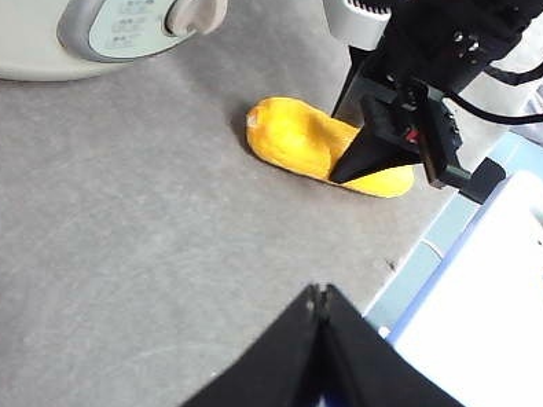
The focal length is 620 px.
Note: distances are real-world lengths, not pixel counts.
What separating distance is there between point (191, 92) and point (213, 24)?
8.4 cm

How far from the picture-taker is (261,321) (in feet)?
1.151

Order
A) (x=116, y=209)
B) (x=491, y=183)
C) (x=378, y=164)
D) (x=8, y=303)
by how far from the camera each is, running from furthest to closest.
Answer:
(x=491, y=183) > (x=378, y=164) > (x=116, y=209) > (x=8, y=303)

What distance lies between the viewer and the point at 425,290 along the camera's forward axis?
43.7cm

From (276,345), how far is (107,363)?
8.49 inches

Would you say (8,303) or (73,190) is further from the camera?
(73,190)

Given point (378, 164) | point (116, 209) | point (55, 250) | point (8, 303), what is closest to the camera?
point (8, 303)

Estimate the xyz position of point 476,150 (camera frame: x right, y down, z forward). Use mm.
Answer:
(183, -47, 544)

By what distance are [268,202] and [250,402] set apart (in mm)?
307

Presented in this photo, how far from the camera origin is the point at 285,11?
0.485 metres

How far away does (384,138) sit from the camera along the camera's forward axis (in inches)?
14.38

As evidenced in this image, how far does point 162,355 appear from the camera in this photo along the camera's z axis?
1.026ft

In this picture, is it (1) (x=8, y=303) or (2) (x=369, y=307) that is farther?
(2) (x=369, y=307)

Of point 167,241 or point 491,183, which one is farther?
point 491,183

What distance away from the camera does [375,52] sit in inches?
13.89

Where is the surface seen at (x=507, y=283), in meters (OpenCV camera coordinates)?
(0.186, 0.064, 0.484)

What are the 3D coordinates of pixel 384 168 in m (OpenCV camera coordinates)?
(0.072, -0.022, 0.391)

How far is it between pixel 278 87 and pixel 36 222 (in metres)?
0.200

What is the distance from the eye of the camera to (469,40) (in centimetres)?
31.6

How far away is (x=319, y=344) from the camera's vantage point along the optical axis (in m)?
0.110

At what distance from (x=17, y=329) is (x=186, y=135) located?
147mm

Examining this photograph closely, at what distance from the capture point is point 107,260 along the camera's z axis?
0.318m

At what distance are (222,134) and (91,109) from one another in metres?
0.081
